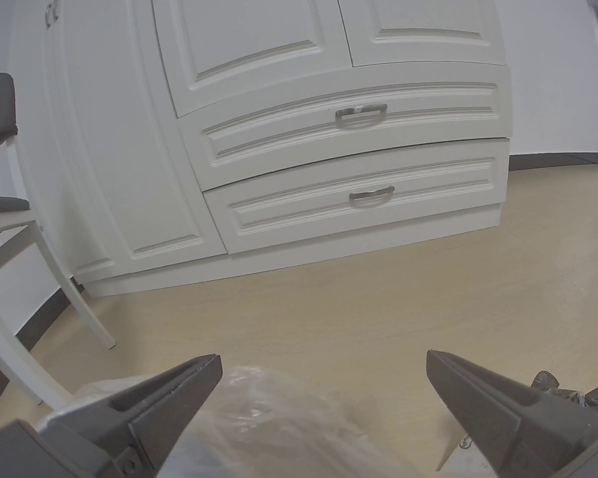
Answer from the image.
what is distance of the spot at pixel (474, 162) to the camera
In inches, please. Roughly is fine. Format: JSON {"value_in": 17}
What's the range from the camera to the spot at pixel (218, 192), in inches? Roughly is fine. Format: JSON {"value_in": 21}
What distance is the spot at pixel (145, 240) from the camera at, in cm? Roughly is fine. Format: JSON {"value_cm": 61}
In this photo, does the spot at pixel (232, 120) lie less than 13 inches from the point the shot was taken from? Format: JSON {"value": false}
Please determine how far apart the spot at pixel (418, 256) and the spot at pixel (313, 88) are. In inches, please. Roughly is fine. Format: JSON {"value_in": 18}
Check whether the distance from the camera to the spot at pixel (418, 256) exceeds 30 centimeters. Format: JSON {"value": true}
